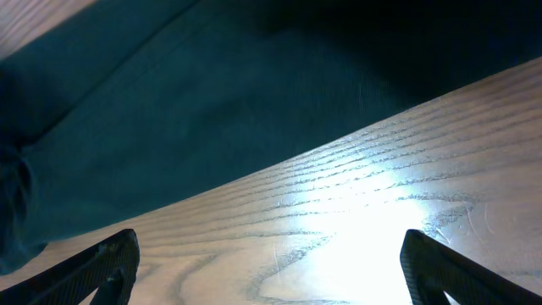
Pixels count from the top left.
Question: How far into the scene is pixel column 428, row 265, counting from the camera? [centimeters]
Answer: 7.6 centimeters

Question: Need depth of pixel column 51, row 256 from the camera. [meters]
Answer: 0.355 meters

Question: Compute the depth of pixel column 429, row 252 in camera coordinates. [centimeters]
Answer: 7.7 centimeters

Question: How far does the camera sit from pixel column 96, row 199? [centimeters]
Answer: 26.1 centimeters

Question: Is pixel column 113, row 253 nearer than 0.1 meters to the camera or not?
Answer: yes

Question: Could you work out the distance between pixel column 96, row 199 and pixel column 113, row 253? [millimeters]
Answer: 216 millimeters

